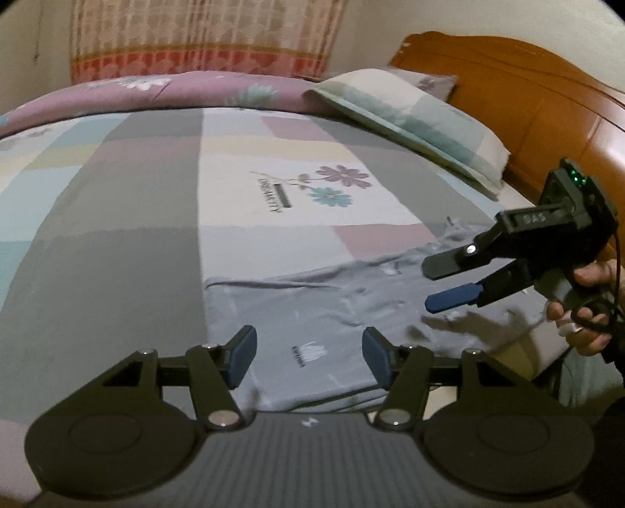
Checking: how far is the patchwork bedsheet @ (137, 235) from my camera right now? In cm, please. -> 29.5
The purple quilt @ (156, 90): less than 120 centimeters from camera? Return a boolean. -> true
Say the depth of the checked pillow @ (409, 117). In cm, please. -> 77.7
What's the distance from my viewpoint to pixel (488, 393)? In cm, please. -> 6.0
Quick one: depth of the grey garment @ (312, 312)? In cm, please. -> 26.6
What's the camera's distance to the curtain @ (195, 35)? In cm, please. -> 163.4
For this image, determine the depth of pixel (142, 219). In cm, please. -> 31.9
